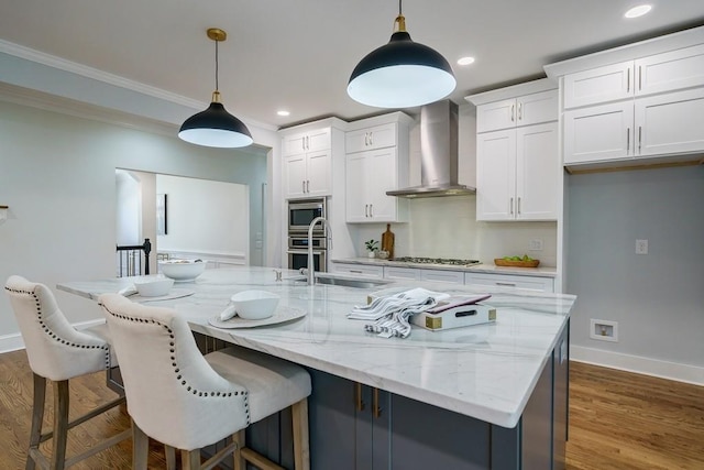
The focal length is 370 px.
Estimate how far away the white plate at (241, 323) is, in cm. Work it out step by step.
Edges: (211, 325), (306, 312)
Actual span ≈ 34.2 cm
Span in the image = √((306 − 211)² + (325 − 312)²) = 96 px
Depth = focal length × actual span / span in the image = 370 × 34.2 / 96 = 131.8 cm
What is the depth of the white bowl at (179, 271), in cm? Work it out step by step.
Edges: (159, 269), (204, 269)
Actual span ≈ 29.3 cm
Span in the image = 204 − 159 = 45 px
Depth = focal length × actual span / span in the image = 370 × 29.3 / 45 = 240.9 cm
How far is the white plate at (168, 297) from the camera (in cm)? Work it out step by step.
Edges: (131, 300), (193, 290)
Actual span ≈ 32.3 cm
Span in the image = √((193 − 131)² + (300 − 290)²) = 63 px
Depth = focal length × actual span / span in the image = 370 × 32.3 / 63 = 189.7 cm
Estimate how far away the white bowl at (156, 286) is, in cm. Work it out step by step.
Edges: (134, 285), (173, 284)
Actual span ≈ 19.8 cm
Span in the image = √((173 − 134)² + (285 − 284)²) = 39 px
Depth = focal length × actual span / span in the image = 370 × 19.8 / 39 = 187.8 cm
